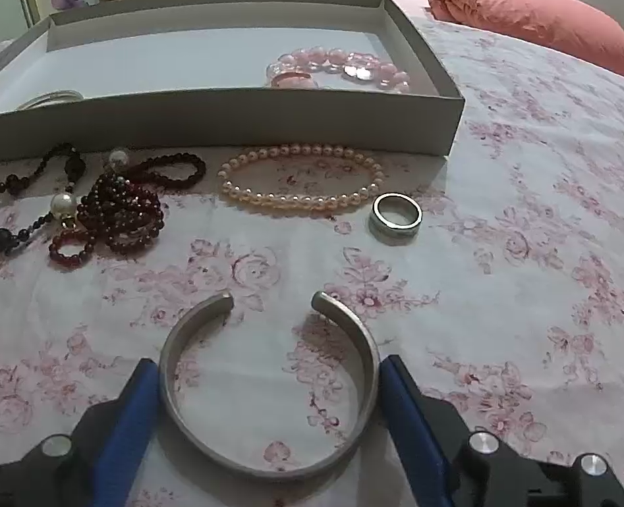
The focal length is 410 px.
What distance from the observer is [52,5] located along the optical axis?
1189 millimetres

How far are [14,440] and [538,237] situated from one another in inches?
9.00

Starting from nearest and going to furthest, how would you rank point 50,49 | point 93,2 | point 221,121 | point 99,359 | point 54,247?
1. point 99,359
2. point 54,247
3. point 221,121
4. point 50,49
5. point 93,2

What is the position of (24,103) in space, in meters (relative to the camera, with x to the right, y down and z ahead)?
(-0.211, -0.116, 0.231)

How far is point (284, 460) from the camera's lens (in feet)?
0.349

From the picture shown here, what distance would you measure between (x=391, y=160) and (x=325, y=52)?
10.9 centimetres

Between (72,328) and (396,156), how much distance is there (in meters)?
0.166

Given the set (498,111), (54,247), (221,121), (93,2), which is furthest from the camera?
(93,2)

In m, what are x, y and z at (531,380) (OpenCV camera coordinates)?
(0.080, 0.044, 0.126)

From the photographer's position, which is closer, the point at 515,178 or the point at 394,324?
the point at 394,324

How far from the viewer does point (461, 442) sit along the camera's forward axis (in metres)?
0.078

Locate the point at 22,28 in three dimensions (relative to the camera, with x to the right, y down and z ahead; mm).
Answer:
(-1060, -873, 1057)

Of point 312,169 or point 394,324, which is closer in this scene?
point 394,324

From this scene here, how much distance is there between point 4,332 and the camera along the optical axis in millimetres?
121

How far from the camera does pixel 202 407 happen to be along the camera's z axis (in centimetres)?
11.4

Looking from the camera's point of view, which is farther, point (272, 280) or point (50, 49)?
point (50, 49)

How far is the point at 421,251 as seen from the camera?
0.160 metres

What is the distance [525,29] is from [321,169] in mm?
1109

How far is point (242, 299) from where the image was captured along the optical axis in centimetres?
14.0

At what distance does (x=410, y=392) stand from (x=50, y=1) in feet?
6.134

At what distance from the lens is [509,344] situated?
0.442 ft

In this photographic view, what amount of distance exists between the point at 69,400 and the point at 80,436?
47 millimetres

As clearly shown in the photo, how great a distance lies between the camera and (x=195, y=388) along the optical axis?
118 millimetres
